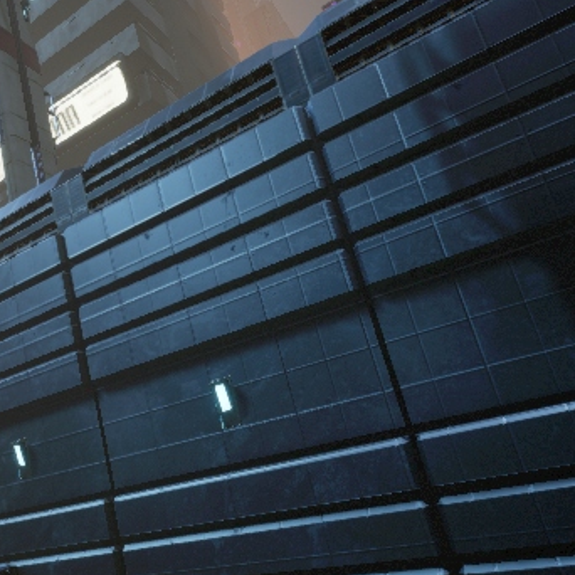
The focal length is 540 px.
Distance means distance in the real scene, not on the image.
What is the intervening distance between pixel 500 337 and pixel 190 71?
29080mm

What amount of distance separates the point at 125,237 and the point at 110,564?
21.9 feet

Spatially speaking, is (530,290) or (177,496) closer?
(530,290)

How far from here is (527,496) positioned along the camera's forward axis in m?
7.89

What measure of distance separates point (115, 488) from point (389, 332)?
6.28 meters

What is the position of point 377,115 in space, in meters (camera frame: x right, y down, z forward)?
(1.40, -2.85, 9.63)

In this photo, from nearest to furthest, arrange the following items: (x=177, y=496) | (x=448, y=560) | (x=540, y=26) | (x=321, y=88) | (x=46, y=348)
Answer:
1. (x=448, y=560)
2. (x=540, y=26)
3. (x=177, y=496)
4. (x=321, y=88)
5. (x=46, y=348)

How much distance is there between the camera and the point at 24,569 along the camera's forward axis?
10.7 metres

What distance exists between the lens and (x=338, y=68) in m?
10.6

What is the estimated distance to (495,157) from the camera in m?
8.73

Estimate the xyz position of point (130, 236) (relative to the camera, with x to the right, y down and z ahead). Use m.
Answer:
(-3.37, -1.08, 11.11)

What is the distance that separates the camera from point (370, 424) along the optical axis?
8.93 m

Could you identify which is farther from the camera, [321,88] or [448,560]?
[321,88]

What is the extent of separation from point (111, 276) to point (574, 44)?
28.0ft

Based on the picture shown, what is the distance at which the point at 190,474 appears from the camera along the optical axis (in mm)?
10107

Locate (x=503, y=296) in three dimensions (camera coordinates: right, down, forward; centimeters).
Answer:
(305, 17, 859)

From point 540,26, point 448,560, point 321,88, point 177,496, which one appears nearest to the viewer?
point 448,560

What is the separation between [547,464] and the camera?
7881 millimetres

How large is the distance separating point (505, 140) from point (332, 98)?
283 centimetres

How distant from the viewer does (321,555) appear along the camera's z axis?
8656 millimetres

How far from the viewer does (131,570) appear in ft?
32.1

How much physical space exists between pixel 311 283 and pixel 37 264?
21.7 feet

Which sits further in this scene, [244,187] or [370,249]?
[244,187]
